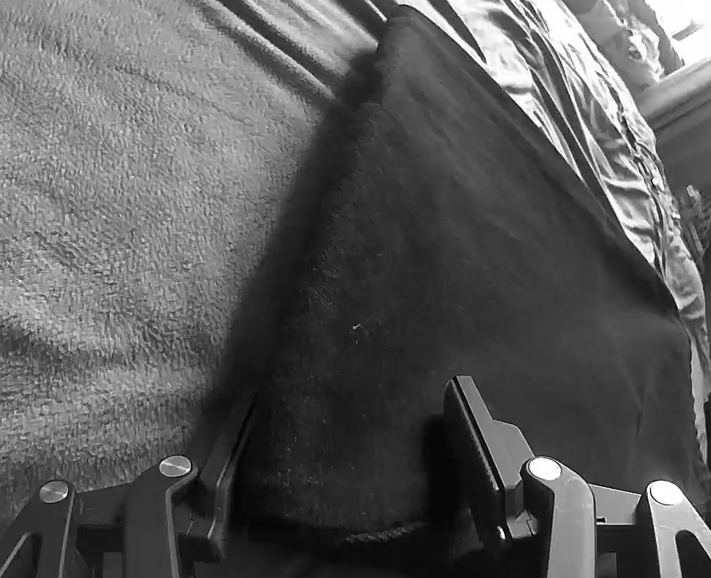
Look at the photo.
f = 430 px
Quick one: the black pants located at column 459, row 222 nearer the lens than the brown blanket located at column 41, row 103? No.
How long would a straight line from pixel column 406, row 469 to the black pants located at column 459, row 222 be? Around 4.4 inches.
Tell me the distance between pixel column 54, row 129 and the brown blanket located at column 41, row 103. Around 0.5 inches.
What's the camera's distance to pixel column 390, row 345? Around 5.1 inches.
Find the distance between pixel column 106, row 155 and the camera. Around 4.4 inches.
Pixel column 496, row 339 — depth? Around 6.8 inches.
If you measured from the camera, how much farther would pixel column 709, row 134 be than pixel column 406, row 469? Around 46.2 inches.
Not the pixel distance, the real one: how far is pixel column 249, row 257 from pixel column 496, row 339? Around 4.2 inches.
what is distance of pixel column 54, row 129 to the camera Around 4.0 inches.
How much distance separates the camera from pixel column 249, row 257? Around 5.4 inches.
